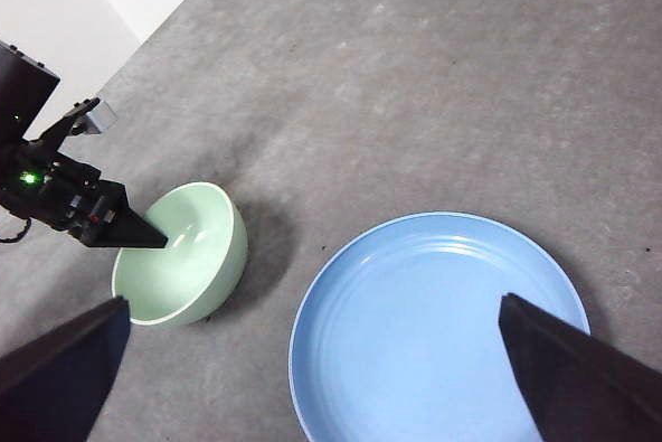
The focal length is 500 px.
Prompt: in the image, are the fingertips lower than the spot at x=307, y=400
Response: no

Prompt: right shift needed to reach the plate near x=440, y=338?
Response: yes

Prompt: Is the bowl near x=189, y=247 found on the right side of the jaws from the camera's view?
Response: no

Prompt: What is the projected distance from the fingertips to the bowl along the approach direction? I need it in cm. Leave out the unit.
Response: 34.0

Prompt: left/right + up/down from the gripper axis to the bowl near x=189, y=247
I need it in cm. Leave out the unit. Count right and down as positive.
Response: -12.3, 16.2

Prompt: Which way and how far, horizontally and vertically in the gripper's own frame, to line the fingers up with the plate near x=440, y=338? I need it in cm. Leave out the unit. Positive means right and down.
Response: 8.7, 15.3

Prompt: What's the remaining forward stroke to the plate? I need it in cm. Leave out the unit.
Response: 18.7

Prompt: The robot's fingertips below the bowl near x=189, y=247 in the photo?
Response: yes

